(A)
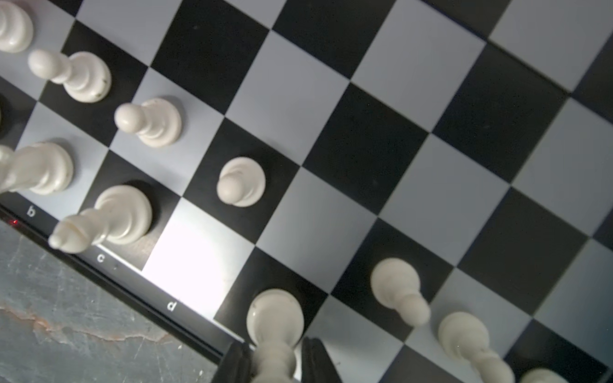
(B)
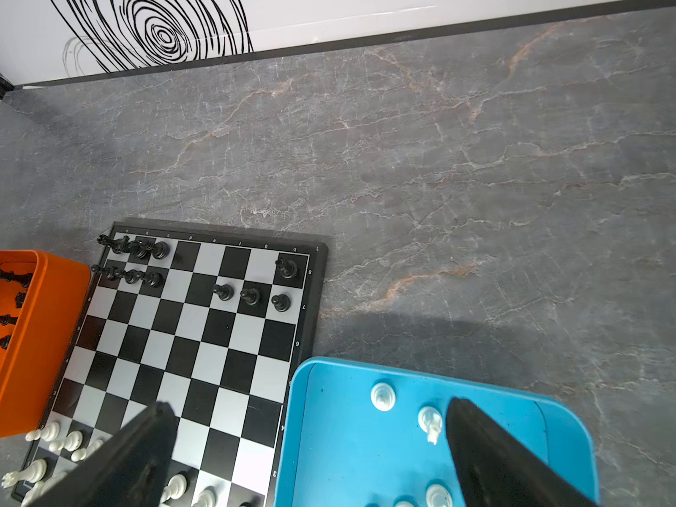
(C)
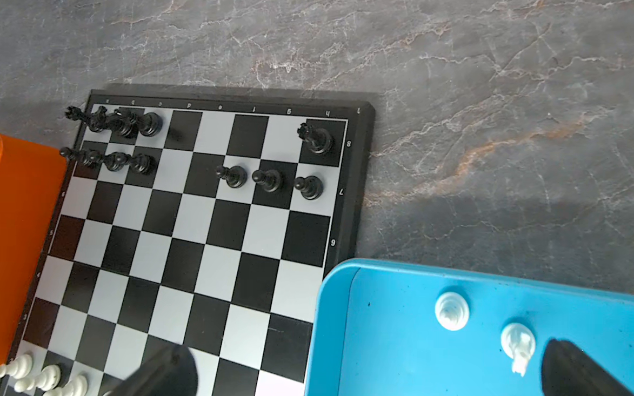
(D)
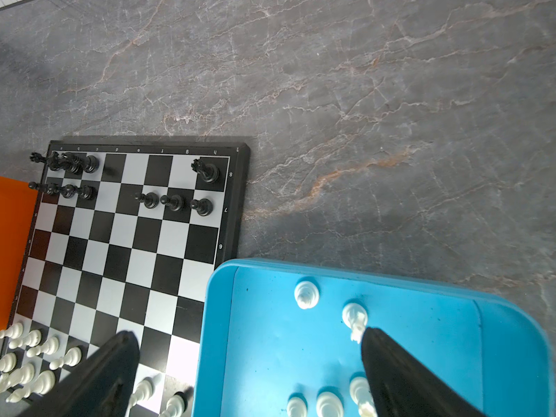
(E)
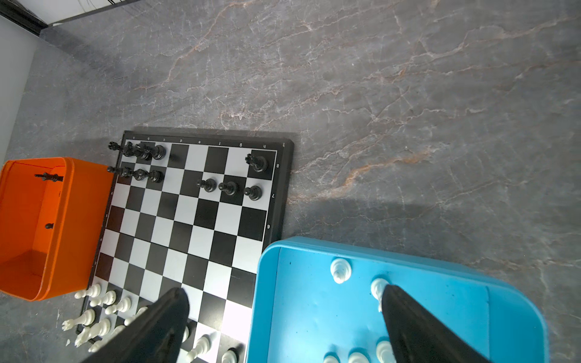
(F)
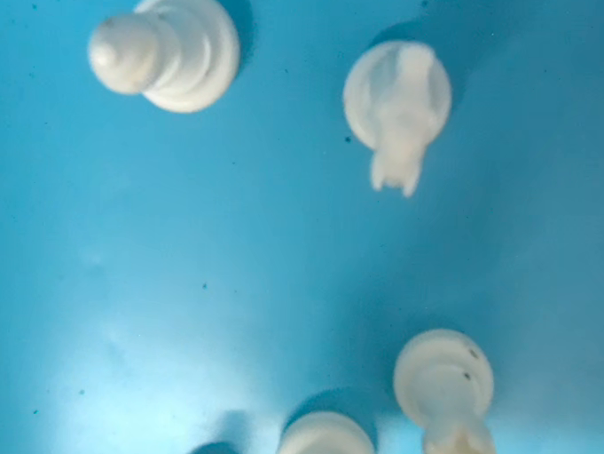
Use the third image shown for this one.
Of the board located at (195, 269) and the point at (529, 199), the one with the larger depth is the board located at (195, 269).
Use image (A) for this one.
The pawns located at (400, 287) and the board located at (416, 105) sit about 56 millimetres from each other.
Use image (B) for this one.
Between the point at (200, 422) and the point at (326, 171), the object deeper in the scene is the point at (326, 171).
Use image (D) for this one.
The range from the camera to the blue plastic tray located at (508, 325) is 150 millimetres.
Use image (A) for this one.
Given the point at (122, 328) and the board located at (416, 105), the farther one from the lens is the point at (122, 328).
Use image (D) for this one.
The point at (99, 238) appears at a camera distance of 235 millimetres.
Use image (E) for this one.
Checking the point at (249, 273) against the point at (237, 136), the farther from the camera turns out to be the point at (237, 136).
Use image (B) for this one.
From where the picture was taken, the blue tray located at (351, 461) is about 234 millimetres away.
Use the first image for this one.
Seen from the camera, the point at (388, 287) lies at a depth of 107 millimetres.
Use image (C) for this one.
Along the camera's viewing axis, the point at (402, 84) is 254 millimetres out.
